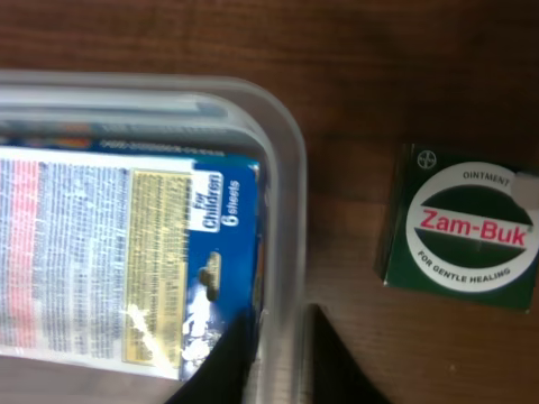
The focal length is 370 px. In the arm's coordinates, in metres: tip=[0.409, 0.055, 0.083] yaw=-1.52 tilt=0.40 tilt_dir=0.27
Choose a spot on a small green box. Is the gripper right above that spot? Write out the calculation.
Small green box: at (473, 203)
Spot straight below the gripper: (295, 260)
Error right in the image ≈ 0.076 m
Error up in the image ≈ 0.032 m
Image right, in the arm's axes = (cos(yaw), sin(yaw)) = (cos(-1.52), sin(-1.52)) = (0.051, -0.999)
Image up, in the arm's axes = (-sin(yaw), cos(yaw)) = (0.999, 0.051)
Move = error right × image right + error up × image up = 0.076 × (0.051, -0.999) + 0.032 × (0.999, 0.051) = (0.036, -0.074) m
Goal = tip + move = (0.409, 0.055) + (0.036, -0.074) = (0.445, -0.019) m
Distance to move = √(0.036² + (-0.074)²) = 0.082 m
Lined up (within 0.02 m)? 0.082 ≥ 0.02, so no
